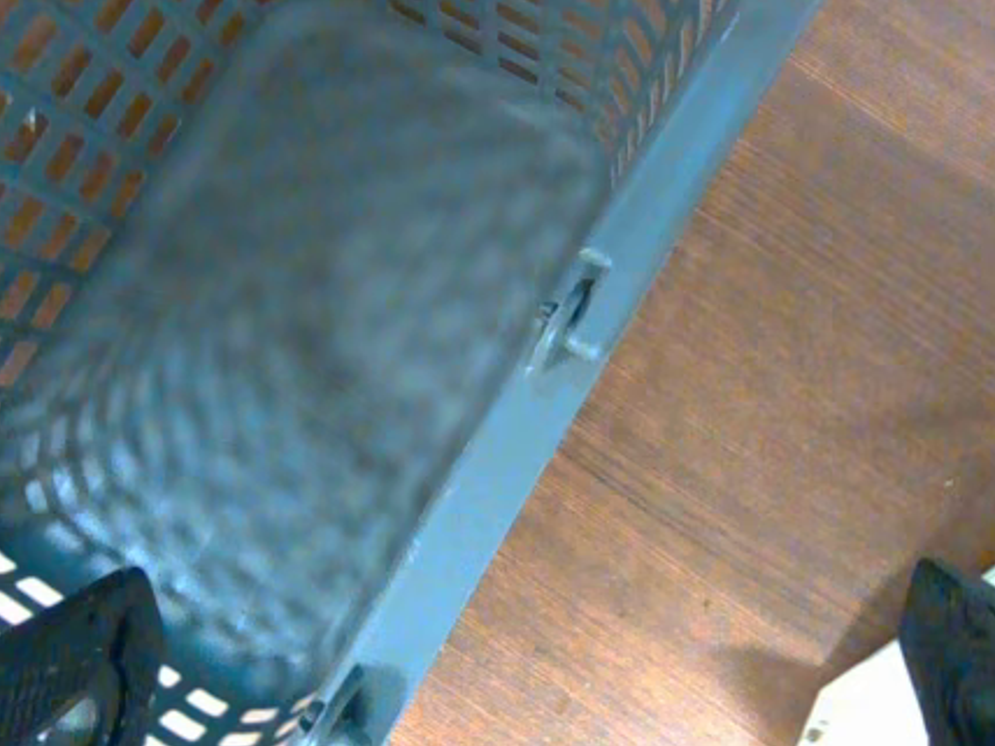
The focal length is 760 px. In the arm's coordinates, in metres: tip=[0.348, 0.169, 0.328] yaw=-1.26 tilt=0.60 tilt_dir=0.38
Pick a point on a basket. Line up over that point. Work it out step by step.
Basket: pixel (247, 177)
Spot straight below the gripper: (563, 484)
Gap right in the picture ≈ -0.179 m
Gap up in the picture ≈ 0.169 m
Picture right, in the arm's axes = (cos(yaw), sin(yaw)) = (cos(-1.26), sin(-1.26)) = (0.306, -0.952)
Picture up, in the arm's axes = (-sin(yaw), cos(yaw)) = (0.952, 0.306)
Move = gap right · picture right + gap up · picture up = -0.179 · (0.306, -0.952) + 0.169 · (0.952, 0.306) = (0.106, 0.222) m
Target = tip + move = (0.348, 0.169) + (0.106, 0.222) = (0.454, 0.391) m
Distance to move = √(0.106² + 0.222²) = 0.246 m
Lined up to begin with (within 0.02 m)? 0.246 ≥ 0.02, so no
